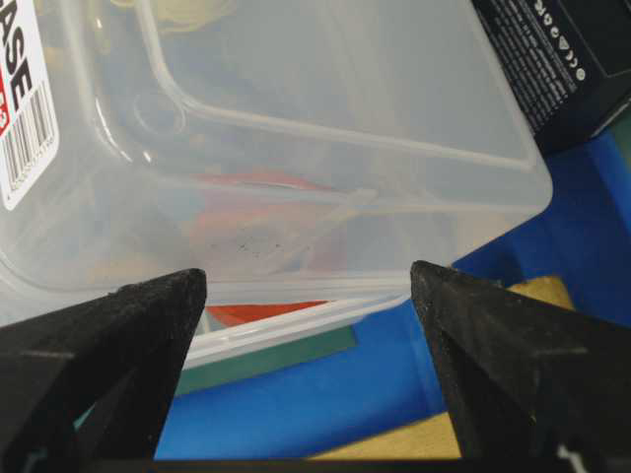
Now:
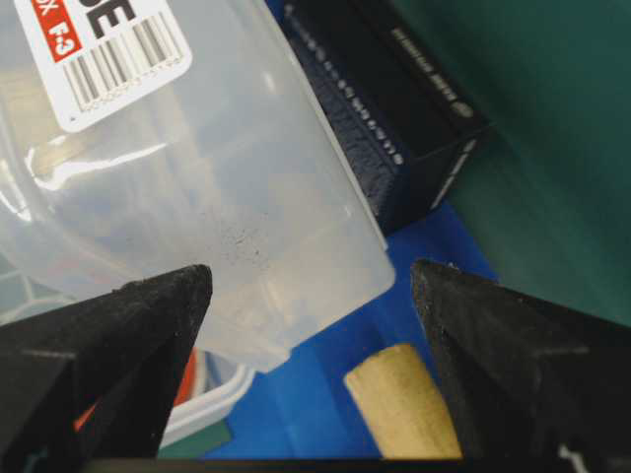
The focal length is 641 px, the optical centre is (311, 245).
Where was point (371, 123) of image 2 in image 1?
[554, 30]
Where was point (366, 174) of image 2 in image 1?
[531, 88]
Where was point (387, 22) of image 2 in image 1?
out of view
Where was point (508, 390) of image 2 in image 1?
on the gripper
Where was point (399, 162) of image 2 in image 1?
[581, 77]
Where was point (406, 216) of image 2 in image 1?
[563, 140]
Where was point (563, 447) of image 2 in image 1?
on the gripper
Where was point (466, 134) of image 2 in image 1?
out of view
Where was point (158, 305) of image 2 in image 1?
on the gripper
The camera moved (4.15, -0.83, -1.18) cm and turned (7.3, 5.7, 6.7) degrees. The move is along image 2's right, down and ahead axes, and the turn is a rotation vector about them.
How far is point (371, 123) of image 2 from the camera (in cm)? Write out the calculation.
In image 1: (554, 30)
Lens distortion: small
Corrected for the turn = (554, 30) rotated by (-7.3, -5.7, -6.7) degrees = (456, 101)
Disparity in x = 456 − 371 = 85 px
Pixels from centre = 456 − 311 = 145 px
Depth = (focal length × move right − pixels from centre × move ahead) ÷ disparity = (641 × 4.15 − 145 × (-1.18)) ÷ 85 = (2660.15 − (-171.1)) ÷ 85 = 2831.25 ÷ 85 = 33.3 cm
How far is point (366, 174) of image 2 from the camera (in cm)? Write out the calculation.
In image 1: (531, 88)
Lens distortion: small
Corrected for the turn = (531, 88) rotated by (-7.3, -5.7, -6.7) degrees = (444, 156)
Disparity in x = 444 − 366 = 78 px
Pixels from centre = 444 − 311 = 133 px
Depth = (focal length × move right − pixels from centre × move ahead) ÷ disparity = (641 × 4.15 − 133 × (-1.18)) ÷ 78 = (2660.15 − (-156.94)) ÷ 78 = 2817.09 ÷ 78 = 36.1 cm
